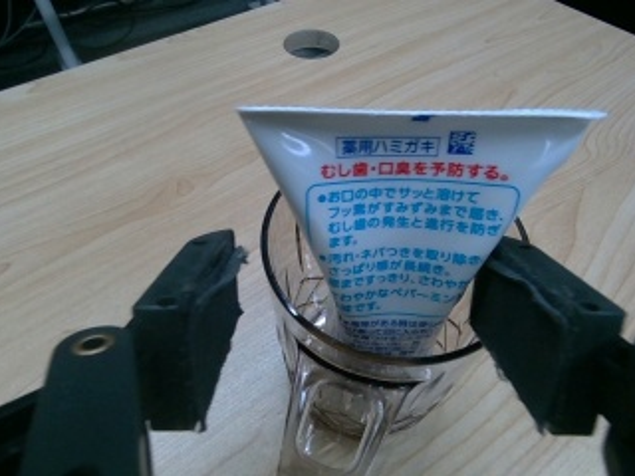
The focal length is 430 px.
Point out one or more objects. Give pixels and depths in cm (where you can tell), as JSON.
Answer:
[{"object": "white tube", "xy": [413, 229], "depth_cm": 7.3}, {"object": "glass mug", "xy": [360, 395]}]

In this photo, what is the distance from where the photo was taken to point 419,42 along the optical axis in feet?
1.252

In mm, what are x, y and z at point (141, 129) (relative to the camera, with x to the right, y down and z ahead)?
(-125, -77, 305)

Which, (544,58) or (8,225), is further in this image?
(544,58)

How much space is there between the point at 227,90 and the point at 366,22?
0.521ft

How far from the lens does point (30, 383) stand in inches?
7.72

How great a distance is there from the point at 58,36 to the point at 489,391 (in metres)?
1.570

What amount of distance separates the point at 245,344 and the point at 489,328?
14.4 centimetres

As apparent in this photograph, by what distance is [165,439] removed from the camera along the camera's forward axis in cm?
18.3

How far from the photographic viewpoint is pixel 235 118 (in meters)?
0.315

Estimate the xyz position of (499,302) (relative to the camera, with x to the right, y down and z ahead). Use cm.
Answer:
(3.6, 1.3, 8.5)

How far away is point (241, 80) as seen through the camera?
343mm

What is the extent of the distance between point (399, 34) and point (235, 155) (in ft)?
0.683

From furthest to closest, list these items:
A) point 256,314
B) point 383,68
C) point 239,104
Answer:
point 383,68 → point 239,104 → point 256,314

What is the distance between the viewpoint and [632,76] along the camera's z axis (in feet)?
1.159

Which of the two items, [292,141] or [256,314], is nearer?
[292,141]

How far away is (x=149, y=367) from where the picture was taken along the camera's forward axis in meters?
0.073

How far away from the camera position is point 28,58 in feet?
4.878
